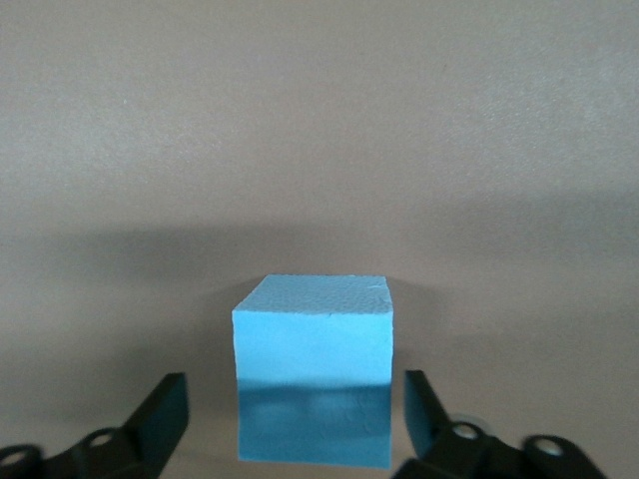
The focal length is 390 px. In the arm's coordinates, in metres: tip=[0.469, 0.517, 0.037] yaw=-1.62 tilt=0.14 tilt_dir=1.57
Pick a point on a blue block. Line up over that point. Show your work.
Blue block: pixel (313, 384)
Going straight down, the gripper lands at: (296, 381)
Error right in the picture: about 0.012 m
Error up in the picture: about 0.015 m
Picture right, in the arm's axes = (cos(yaw), sin(yaw)) = (cos(-1.62), sin(-1.62)) = (-0.049, -0.999)
Picture up, in the arm's axes = (-sin(yaw), cos(yaw)) = (0.999, -0.049)
Move = error right * picture right + error up * picture up = 0.012 * (-0.049, -0.999) + 0.015 * (0.999, -0.049) = (0.014, -0.013) m
Goal = tip + move = (0.469, 0.517) + (0.014, -0.013) = (0.483, 0.504) m
Distance to move = sqrt(0.014^2 + (-0.013)^2) = 0.019 m
Lined up before the move (within 0.02 m)? 0.019 < 0.02, so yes
